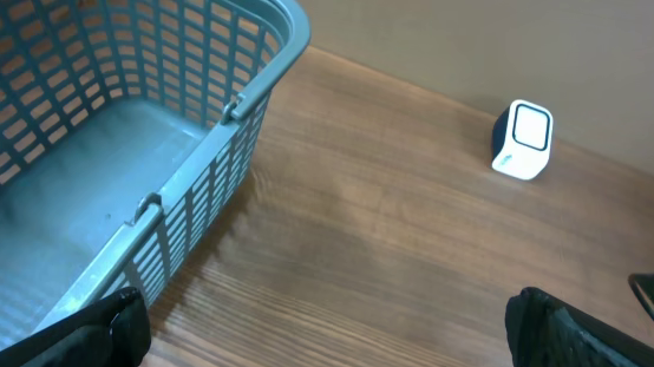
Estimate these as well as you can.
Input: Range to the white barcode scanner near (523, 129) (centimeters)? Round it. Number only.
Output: 70
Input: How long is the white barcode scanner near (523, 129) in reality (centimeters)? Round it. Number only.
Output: 15
